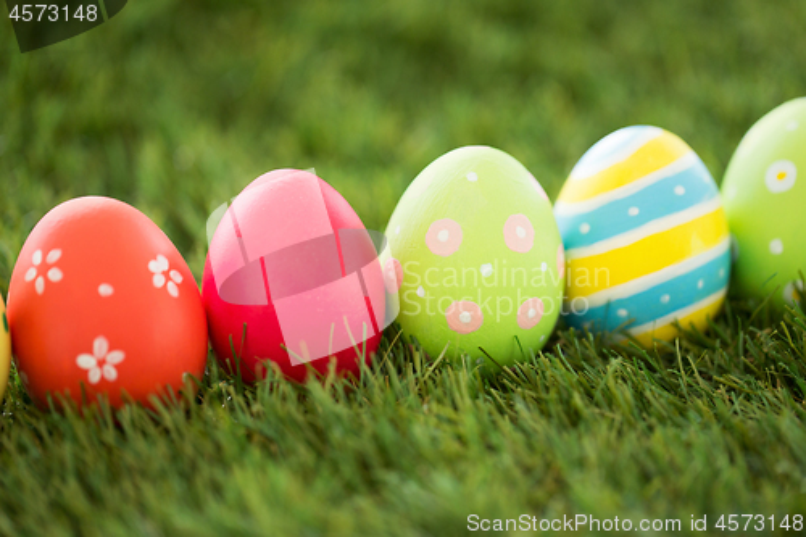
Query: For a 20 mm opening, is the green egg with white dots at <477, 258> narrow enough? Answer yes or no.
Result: No.
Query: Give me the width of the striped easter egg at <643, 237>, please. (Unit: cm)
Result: 4.4 cm.
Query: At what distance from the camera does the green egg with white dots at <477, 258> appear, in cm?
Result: 23.3 cm.
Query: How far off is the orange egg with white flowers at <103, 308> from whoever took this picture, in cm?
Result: 21.6 cm.
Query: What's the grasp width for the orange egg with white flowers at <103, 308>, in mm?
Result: 45 mm.
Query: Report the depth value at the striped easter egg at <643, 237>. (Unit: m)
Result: 0.247 m.
